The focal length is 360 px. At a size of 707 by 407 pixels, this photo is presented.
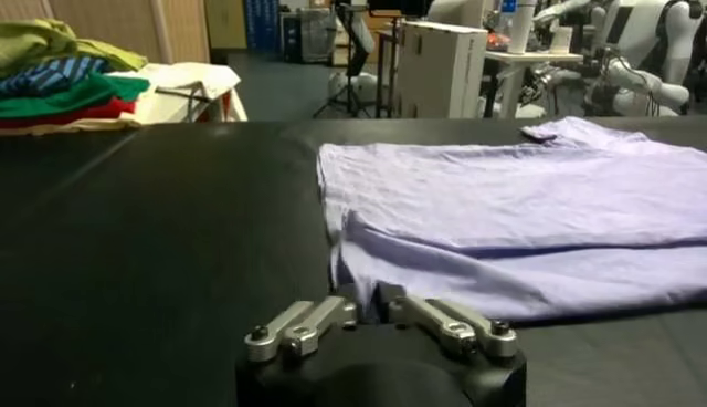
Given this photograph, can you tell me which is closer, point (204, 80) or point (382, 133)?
point (382, 133)

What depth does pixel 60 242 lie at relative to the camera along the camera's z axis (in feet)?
0.967

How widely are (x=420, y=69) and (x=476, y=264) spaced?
1.442m

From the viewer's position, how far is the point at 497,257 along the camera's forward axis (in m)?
0.292

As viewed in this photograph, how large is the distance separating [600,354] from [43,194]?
49.7 cm

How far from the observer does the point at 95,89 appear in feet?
1.735

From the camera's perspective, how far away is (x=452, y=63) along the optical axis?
1259 millimetres

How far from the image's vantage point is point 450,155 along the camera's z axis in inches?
18.25

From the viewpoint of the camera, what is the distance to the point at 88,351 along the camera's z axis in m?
0.206

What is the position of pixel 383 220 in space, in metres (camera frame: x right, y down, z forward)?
(0.027, 0.015, 0.327)

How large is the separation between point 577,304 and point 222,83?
0.918 metres

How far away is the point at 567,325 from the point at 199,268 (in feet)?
0.845

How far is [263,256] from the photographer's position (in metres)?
0.287

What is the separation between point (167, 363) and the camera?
200mm

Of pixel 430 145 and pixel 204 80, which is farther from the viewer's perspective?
pixel 204 80

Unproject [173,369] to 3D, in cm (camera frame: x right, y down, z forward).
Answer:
(-9.8, 9.0, 19.7)

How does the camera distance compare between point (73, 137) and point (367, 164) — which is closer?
point (367, 164)
